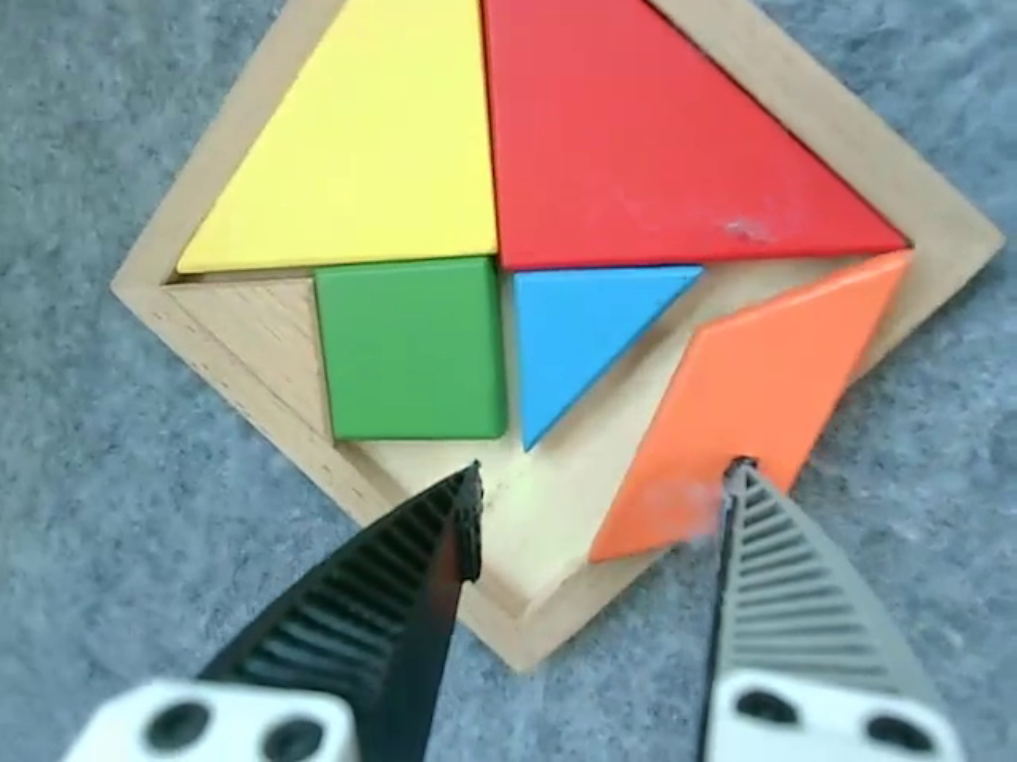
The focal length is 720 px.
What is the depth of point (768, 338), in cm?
12.0
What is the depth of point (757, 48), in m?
0.117
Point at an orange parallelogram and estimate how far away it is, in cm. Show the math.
Location: (755, 405)
Opposite edges: (677, 369), (815, 440)
Span in pixels = √((815 − 677)² + (440 − 369)²) = 155 px
Actual span ≈ 2.6 cm
Distance = focal length × actual span ÷ span in pixels = 720 × 2.6 ÷ 155 = 12.1 cm
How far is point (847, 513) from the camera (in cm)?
13.7
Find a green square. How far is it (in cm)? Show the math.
Location: (415, 351)
Opposite edges: (323, 358), (501, 346)
Span in pixels = √((501 − 323)² + (358 − 346)²) = 178 px
Actual span ≈ 3.6 cm
Distance = focal length × actual span ÷ span in pixels = 720 × 3.6 ÷ 178 = 14.6 cm
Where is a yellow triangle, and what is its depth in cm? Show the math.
Location: (374, 159)
Opposite edges: (322, 35), (337, 262)
Span in pixels = √((337 − 322)² + (262 − 35)²) = 227 px
Actual span ≈ 4.1 cm
Distance = focal length × actual span ÷ span in pixels = 720 × 4.1 ÷ 227 = 13.0 cm
